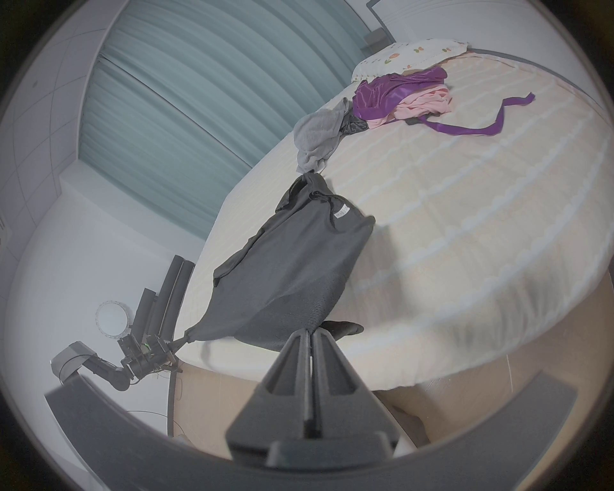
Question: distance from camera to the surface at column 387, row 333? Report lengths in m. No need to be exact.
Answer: 0.17

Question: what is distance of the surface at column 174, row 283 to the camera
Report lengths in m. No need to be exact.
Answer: 1.87

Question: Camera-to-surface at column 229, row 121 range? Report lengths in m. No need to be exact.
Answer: 1.26

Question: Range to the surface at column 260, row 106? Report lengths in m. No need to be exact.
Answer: 1.18

